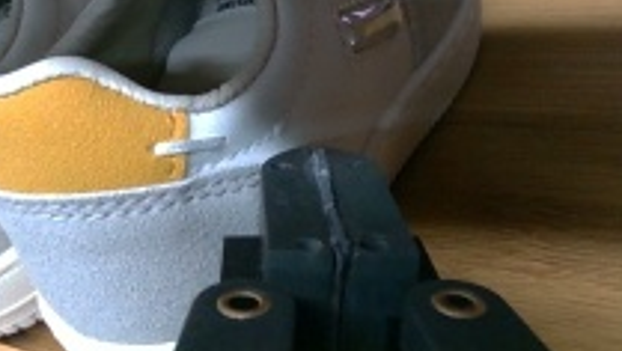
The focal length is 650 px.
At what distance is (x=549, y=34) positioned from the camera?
0.594ft

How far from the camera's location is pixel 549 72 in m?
0.171

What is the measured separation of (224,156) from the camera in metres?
0.094

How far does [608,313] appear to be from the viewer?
124 millimetres

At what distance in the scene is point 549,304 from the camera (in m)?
0.128

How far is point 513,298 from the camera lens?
0.130 meters

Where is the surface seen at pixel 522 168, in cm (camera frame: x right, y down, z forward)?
(4.8, -0.2, 15.2)

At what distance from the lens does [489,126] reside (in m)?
0.163

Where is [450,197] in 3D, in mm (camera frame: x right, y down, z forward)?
(31, 5, 151)

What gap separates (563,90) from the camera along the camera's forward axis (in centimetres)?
16.5

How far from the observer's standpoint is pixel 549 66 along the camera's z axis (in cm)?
17.3

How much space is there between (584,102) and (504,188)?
33 millimetres

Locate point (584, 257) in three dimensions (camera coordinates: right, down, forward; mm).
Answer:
(54, 16, 133)
